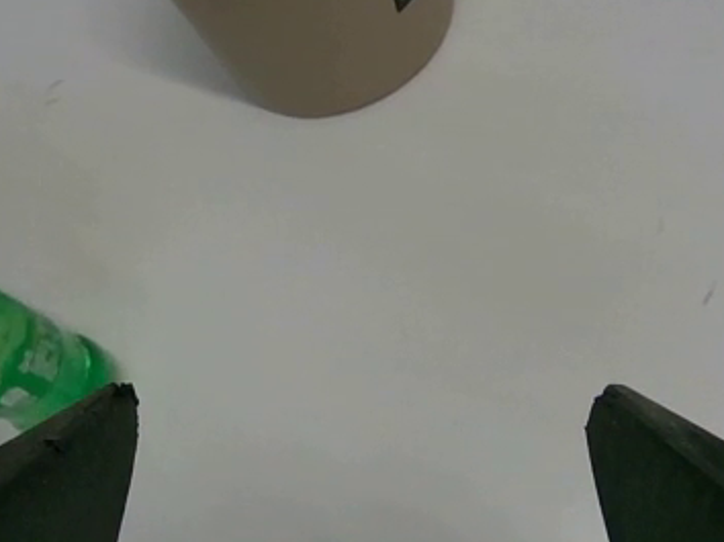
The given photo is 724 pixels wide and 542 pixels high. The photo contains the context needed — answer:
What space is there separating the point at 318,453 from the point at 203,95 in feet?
0.875

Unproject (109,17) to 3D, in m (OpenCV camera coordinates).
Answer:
(-0.191, -0.192, 0.615)

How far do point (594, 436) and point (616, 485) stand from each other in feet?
0.048

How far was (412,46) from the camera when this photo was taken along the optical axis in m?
0.483

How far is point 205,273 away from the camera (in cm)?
48.2

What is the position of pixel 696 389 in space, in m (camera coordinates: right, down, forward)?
(0.157, 0.056, 0.372)

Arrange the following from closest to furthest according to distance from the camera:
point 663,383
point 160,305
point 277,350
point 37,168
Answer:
point 663,383 → point 277,350 → point 160,305 → point 37,168

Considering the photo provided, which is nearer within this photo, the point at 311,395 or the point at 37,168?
the point at 311,395

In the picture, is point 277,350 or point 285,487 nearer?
point 285,487

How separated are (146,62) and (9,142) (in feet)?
0.379

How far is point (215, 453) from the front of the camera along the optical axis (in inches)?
16.84

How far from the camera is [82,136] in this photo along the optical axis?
0.566m

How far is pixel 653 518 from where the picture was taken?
0.378 ft

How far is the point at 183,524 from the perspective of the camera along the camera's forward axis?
416mm

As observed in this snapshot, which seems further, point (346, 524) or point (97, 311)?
point (97, 311)

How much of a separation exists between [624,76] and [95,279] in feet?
1.119

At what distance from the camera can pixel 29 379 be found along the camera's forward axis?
0.394 m

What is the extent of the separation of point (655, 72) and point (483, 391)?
211 mm

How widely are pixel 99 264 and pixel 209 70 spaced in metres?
0.155

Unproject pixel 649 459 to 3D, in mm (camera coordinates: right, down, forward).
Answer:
(42, 28, 116)

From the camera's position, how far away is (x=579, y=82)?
18.39 inches

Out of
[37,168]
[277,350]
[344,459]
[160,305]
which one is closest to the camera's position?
[344,459]

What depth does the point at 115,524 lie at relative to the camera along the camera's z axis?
0.448ft
